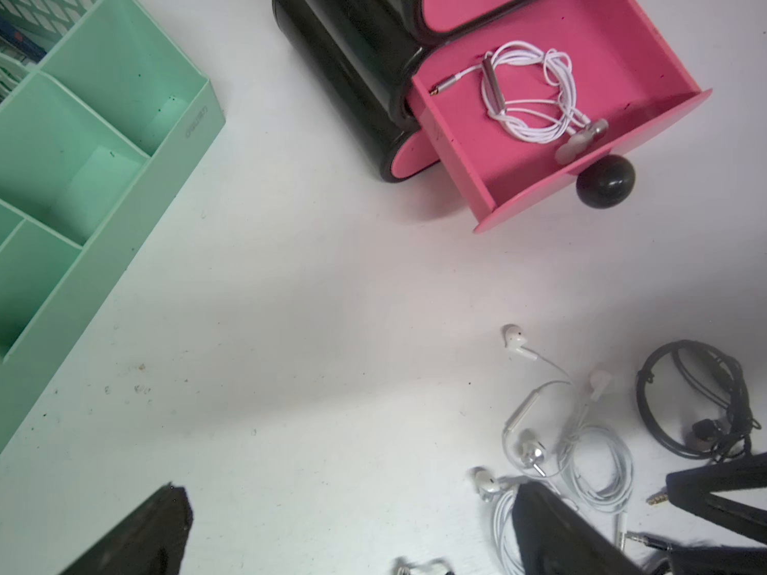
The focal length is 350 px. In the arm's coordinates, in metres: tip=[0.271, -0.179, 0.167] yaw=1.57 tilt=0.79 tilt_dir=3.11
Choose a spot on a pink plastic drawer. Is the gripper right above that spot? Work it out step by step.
Pink plastic drawer: pixel (638, 88)
Spot straight below the gripper: (345, 455)
Gap right in the image: about 0.205 m
Gap up in the image: about 0.231 m
Image right, in the arm's axes = (cos(yaw), sin(yaw)) = (cos(1.57), sin(1.57)) = (0.001, 1.000)
Image up, in the arm's axes = (-sin(yaw), cos(yaw)) = (-1.000, 0.001)
Move = gap right * image right + gap up * image up = 0.205 * (0.001, 1.000) + 0.231 * (-1.000, 0.001) = (-0.231, 0.205) m
Target = tip + move = (0.271, -0.179) + (-0.231, 0.205) = (0.040, 0.026) m
Distance to move = sqrt((-0.231)^2 + 0.205^2) = 0.309 m
Lined up (within 0.02 m)? 0.309 >= 0.02, so no
